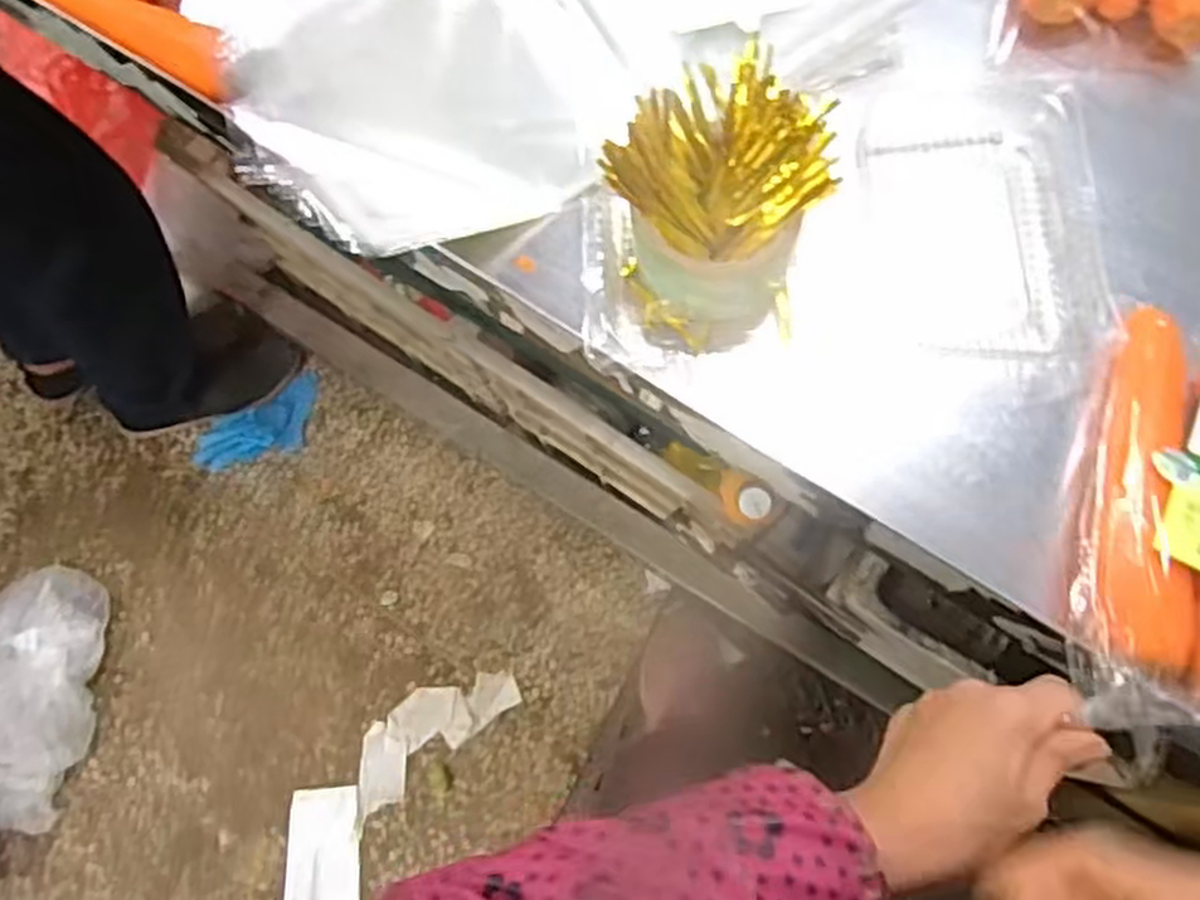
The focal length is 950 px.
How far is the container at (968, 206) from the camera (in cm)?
58.6
